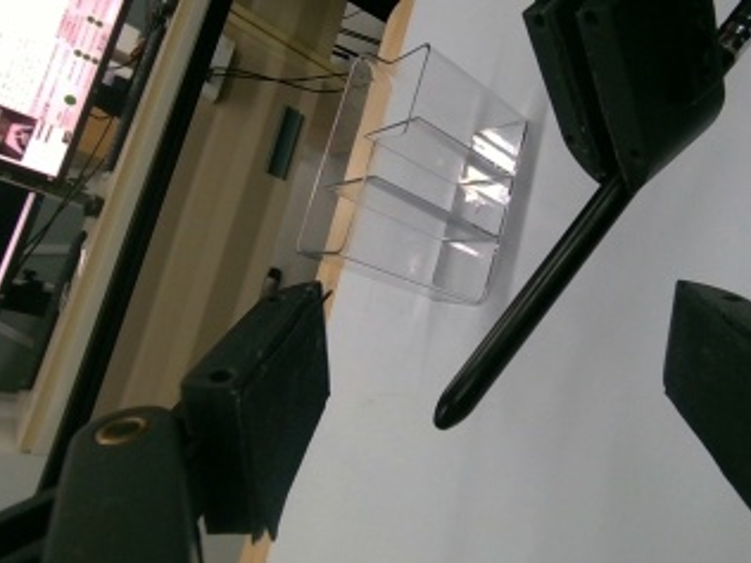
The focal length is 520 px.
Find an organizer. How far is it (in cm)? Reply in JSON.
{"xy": [412, 193], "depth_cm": 27.6}
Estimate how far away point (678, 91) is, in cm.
9.5
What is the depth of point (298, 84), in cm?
149.2
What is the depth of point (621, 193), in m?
0.112
